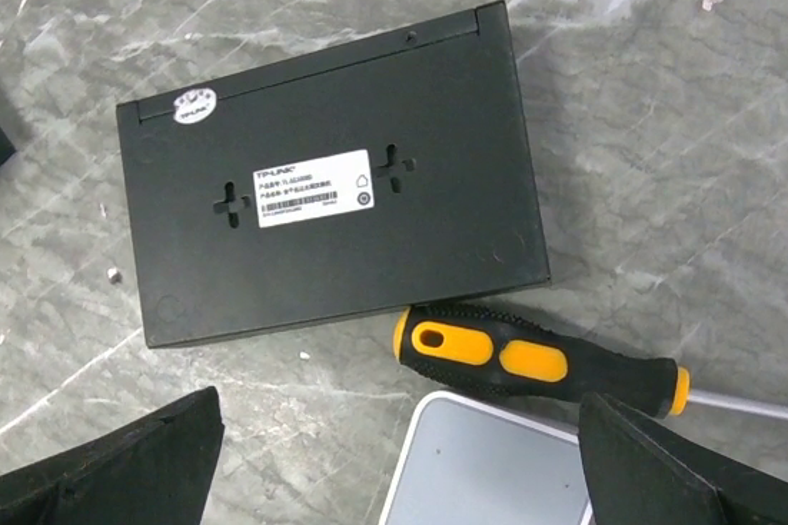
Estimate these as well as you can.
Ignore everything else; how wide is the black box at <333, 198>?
3.9 inches
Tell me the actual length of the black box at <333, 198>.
6.2 inches
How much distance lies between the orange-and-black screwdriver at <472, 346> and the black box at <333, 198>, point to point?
3.0 inches
